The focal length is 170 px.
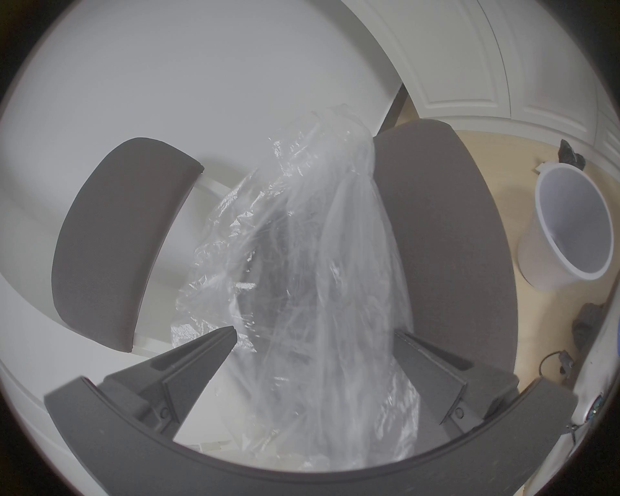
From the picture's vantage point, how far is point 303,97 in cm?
45.2

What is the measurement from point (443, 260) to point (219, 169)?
0.522m

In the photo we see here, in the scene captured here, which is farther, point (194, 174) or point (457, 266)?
point (194, 174)

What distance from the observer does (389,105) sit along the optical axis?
676 mm

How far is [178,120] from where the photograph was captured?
0.983 ft

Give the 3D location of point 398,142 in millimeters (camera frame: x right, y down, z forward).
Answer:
(101, -121, 155)

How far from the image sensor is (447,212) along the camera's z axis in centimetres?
10.0

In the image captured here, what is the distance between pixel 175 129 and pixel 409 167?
0.537m

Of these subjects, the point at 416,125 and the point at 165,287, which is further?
the point at 165,287

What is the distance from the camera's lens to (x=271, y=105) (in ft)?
1.358

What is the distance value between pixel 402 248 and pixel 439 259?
0.030 metres

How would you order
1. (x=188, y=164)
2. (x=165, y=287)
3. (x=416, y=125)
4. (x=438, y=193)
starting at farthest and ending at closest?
(x=165, y=287)
(x=188, y=164)
(x=416, y=125)
(x=438, y=193)

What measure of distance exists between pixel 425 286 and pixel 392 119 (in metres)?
1.038

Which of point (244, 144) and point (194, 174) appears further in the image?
point (244, 144)

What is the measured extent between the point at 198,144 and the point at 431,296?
1.840 ft

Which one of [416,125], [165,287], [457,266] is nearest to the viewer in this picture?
[457,266]

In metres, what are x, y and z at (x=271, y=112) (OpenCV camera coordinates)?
(-0.119, -0.425, 0.424)

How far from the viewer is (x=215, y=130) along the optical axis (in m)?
0.365

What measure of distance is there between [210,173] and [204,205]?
0.091 metres

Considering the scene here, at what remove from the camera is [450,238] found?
9.4 cm

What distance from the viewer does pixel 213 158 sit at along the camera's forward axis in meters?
0.391

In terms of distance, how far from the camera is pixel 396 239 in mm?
124

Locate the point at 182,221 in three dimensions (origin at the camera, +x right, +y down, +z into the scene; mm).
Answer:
(-355, -78, 394)
